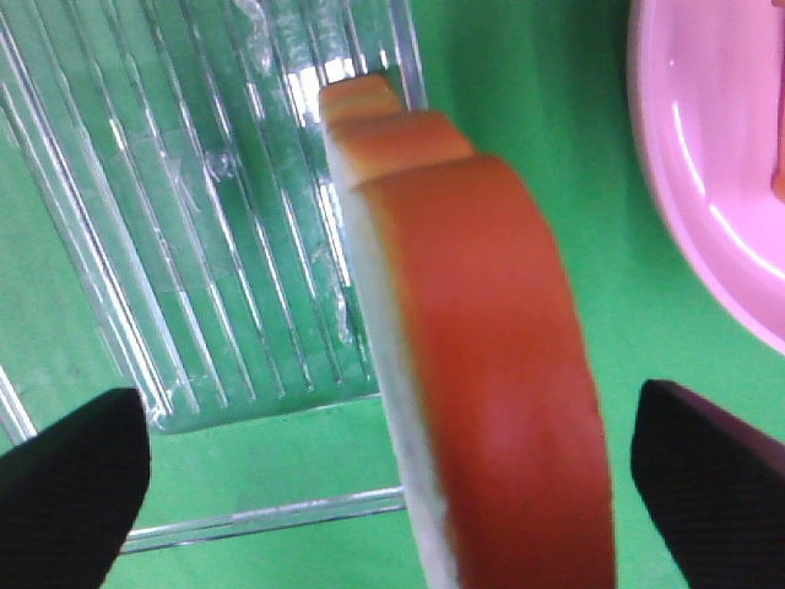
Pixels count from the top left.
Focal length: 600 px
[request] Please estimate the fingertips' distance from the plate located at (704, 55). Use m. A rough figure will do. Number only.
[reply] 0.14
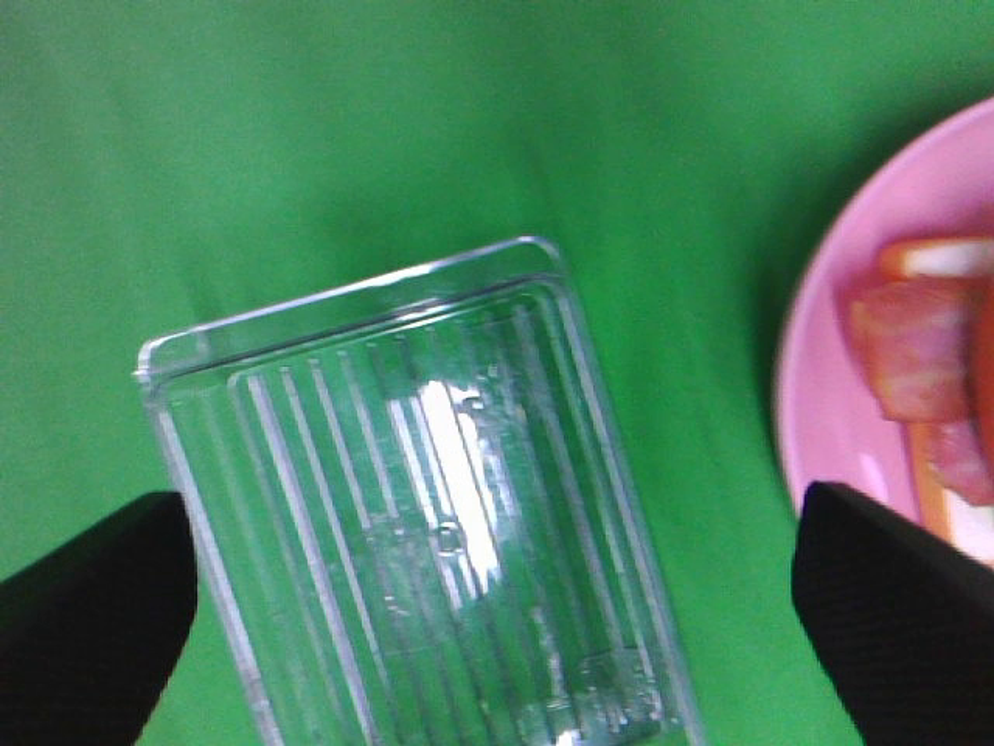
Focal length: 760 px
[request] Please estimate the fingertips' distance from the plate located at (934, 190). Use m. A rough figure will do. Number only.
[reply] 0.22
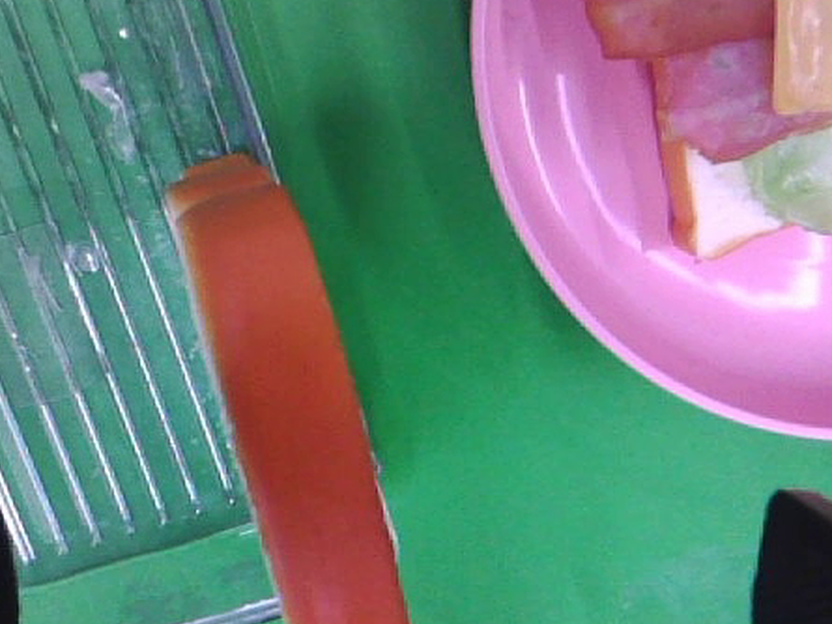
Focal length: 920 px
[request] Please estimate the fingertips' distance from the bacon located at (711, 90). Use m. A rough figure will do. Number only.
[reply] 0.16
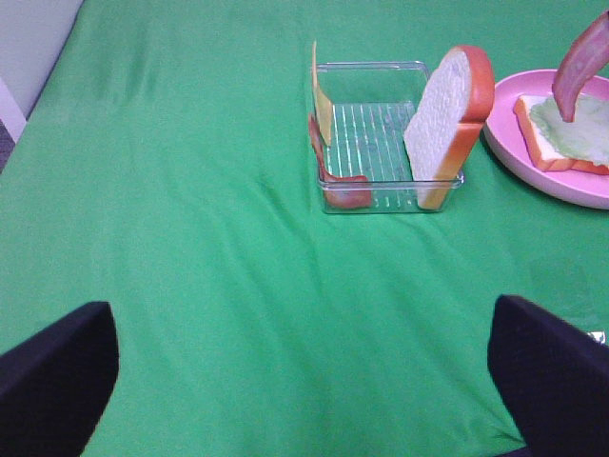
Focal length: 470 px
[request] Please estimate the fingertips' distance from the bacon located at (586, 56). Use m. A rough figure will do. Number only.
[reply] 0.45
